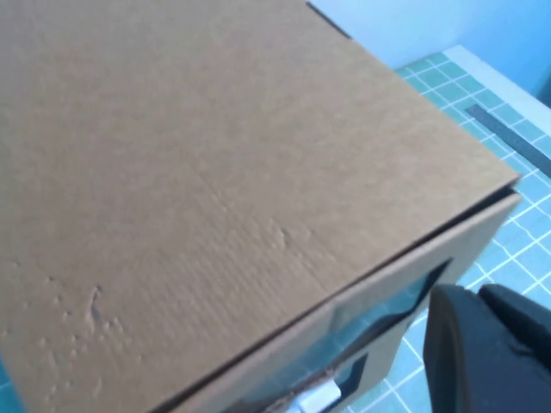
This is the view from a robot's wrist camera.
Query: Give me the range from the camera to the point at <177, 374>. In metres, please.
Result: 0.214
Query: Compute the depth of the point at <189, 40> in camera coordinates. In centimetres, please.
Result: 35.4
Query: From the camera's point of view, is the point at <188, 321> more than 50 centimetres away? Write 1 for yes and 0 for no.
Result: 0
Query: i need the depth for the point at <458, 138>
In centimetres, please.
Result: 31.3
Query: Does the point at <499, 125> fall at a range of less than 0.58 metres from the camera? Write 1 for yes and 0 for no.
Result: 0
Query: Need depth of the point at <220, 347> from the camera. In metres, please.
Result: 0.224
